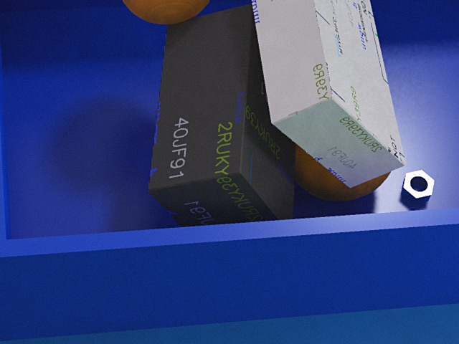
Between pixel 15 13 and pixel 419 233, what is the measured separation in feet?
1.149

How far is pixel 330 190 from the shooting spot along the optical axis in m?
0.844

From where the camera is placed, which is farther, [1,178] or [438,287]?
[438,287]

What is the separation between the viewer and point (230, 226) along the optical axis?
0.736 meters

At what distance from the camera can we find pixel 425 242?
2.521 ft

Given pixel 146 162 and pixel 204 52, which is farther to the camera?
pixel 146 162

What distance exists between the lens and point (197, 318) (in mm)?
825

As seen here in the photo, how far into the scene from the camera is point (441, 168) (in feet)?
2.971

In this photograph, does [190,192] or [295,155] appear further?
[295,155]

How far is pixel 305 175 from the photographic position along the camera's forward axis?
84.3 cm

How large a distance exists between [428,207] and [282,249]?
0.175 metres

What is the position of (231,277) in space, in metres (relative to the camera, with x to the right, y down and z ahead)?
(0.001, 0.063, 0.777)

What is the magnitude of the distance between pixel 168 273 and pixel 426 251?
154 millimetres

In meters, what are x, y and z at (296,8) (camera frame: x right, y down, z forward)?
(0.039, -0.095, 0.760)

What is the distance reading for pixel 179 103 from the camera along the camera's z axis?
792 mm

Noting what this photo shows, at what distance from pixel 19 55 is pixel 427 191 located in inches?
11.76

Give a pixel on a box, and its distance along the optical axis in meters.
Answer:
[219, 127], 0.769 meters

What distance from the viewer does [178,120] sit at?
78.6cm
